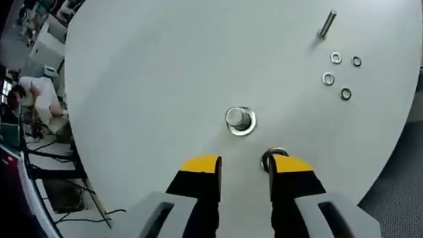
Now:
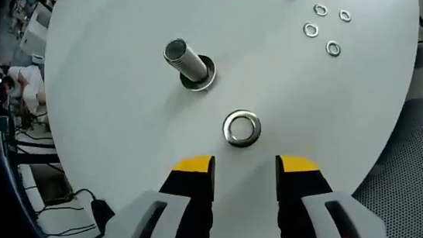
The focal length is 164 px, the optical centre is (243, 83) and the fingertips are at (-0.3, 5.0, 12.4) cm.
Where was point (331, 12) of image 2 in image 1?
[345, 58]
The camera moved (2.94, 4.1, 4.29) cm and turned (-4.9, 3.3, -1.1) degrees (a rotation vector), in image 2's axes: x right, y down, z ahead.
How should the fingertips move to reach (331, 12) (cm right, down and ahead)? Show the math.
In image 1: (345, 58)
Lens distortion: too large to triangulate
Depth by eye ≈ 18.5 cm
Right of the camera ≈ 12.1 cm
Down from the camera ≈ -9.7 cm
From the fingertips = (right, down, depth) - fingertips = (12.1, -9.7, 18.5) - (-0.3, 5.0, 12.4) = (12.4, -14.7, 6.1) cm
If I closed now, would that point be between the fingertips? no
